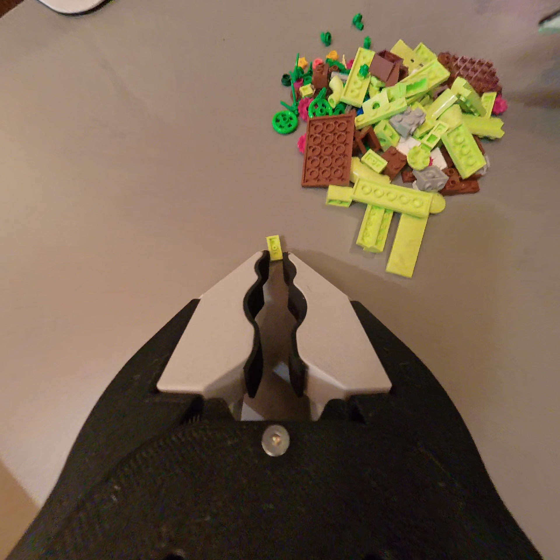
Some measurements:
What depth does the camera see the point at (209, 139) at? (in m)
Roughly 0.174 metres.
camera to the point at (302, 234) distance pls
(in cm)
Roughly 15.8 centimetres.
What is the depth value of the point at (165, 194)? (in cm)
Roughly 16.4 centimetres.
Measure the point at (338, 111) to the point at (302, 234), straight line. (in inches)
Roughly 3.7 inches.
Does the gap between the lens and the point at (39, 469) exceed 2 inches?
Yep.
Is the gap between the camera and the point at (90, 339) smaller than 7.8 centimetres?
Nope.
